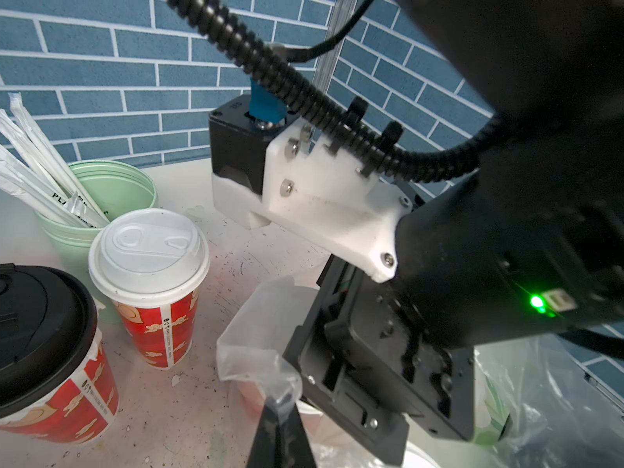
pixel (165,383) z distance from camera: 277 mm
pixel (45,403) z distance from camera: 126 mm
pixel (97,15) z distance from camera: 363 mm
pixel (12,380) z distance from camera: 111 mm
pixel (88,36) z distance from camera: 367 mm
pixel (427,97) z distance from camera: 589 mm
